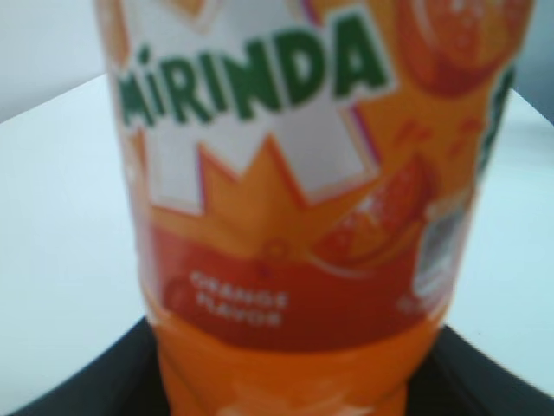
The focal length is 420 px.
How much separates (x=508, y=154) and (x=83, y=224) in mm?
334

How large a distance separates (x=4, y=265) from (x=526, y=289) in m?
0.276

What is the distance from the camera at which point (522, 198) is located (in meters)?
0.298

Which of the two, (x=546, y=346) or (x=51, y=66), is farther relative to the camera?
(x=51, y=66)

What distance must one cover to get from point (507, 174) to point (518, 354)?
184 mm

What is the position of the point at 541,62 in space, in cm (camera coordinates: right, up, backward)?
(38.1, 18.9, -62.0)

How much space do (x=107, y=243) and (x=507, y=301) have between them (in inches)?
8.67

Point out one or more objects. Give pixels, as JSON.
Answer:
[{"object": "bottle", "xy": [293, 217]}]

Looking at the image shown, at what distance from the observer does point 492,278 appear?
8.98 inches

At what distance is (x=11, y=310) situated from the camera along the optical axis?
204mm

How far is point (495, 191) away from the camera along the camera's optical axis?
0.308 m

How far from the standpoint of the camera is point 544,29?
599mm

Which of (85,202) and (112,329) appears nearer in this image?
(112,329)

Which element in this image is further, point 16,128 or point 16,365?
point 16,128

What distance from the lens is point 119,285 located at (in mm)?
222

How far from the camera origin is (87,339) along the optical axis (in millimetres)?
190

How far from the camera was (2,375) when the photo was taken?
0.561ft

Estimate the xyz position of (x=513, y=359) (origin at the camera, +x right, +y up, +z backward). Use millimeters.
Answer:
(101, -70, -183)
